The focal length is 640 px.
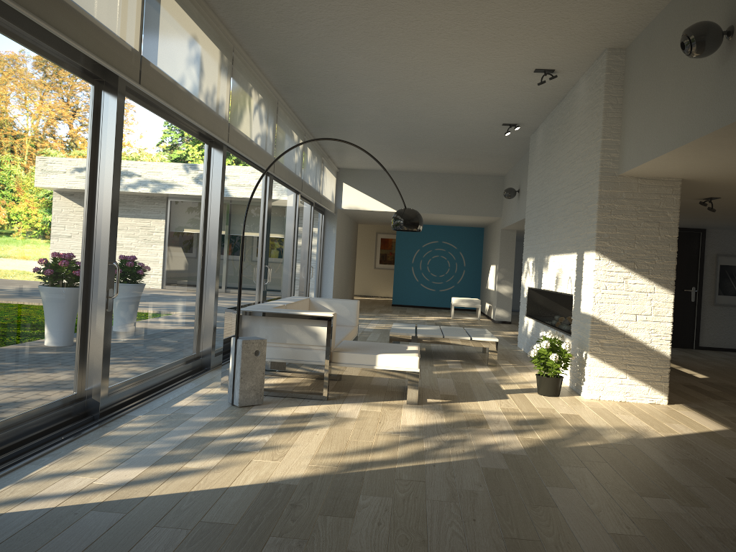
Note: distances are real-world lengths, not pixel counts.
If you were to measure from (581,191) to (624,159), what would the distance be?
0.78 metres

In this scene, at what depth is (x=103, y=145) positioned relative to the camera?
156 inches

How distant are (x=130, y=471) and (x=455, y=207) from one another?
35.7ft

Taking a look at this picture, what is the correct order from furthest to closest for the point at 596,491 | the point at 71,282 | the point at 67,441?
the point at 71,282, the point at 67,441, the point at 596,491

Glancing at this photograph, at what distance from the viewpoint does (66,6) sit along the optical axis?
10.3ft

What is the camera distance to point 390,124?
29.6 feet

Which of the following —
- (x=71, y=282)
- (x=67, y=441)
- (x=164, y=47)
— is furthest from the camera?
(x=164, y=47)

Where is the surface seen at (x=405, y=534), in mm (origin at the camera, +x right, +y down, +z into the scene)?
(149, 1052, 2514)

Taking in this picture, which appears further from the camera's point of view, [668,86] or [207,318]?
[207,318]

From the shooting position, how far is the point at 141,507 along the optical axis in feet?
8.60

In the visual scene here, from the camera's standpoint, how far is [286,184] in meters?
8.79

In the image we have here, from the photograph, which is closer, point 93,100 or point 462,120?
point 93,100

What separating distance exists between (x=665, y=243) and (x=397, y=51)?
9.66 ft

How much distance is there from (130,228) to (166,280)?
2.53 feet

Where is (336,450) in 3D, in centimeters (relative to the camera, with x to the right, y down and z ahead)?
(-18, 103, 359)

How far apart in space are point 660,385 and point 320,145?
7117mm

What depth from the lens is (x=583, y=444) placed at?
4.03 metres

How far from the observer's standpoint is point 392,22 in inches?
206

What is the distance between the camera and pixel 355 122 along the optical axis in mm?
9009

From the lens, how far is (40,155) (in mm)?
3426

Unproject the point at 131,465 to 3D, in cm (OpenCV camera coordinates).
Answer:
(-116, 97, 313)

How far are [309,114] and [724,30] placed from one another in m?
5.81

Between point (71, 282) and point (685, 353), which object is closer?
point (71, 282)
